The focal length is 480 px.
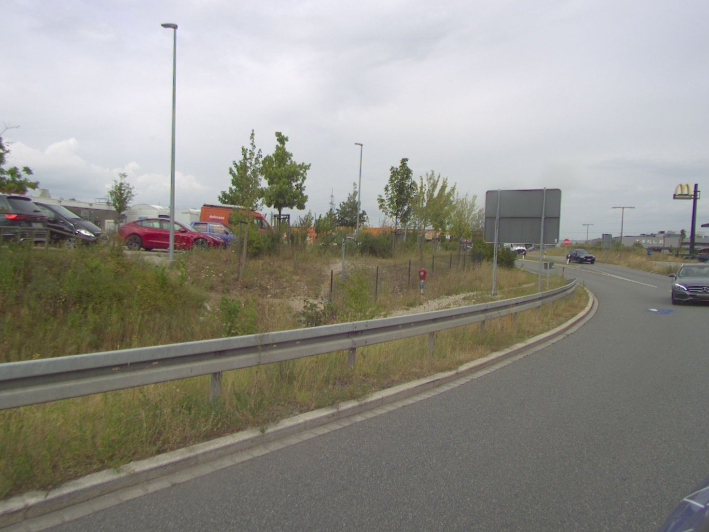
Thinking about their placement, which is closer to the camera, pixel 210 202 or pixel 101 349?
pixel 101 349

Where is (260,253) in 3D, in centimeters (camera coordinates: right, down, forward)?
(-384, -49, 1926)

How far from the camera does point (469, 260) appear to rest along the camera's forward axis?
84.0ft

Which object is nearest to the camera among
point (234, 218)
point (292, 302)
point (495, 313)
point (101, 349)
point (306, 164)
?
point (495, 313)

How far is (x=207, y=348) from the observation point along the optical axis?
12.7 m

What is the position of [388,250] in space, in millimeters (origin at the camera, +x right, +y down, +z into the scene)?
(2144, -973, 31636)

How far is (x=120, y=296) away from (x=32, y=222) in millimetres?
3469

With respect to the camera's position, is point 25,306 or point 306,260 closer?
point 25,306

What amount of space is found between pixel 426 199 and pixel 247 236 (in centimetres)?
1162

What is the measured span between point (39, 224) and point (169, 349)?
543 cm

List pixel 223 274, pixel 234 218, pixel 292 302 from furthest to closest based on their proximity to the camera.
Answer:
pixel 234 218 → pixel 223 274 → pixel 292 302

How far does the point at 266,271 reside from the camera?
17264 millimetres

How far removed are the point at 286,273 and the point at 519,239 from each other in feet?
29.6

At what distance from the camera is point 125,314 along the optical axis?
11.9 m

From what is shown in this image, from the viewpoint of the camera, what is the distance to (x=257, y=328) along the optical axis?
13.8 metres

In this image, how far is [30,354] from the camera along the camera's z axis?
8984mm

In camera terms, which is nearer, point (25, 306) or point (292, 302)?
point (25, 306)

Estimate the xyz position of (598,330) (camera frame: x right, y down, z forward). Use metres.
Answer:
(5.45, 1.39, 11.29)

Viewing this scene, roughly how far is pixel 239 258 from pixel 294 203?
5284mm

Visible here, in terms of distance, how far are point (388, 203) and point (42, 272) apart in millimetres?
23633

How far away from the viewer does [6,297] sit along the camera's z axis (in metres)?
10.0

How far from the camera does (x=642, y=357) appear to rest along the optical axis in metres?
8.13

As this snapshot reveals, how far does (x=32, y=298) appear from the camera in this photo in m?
10.1
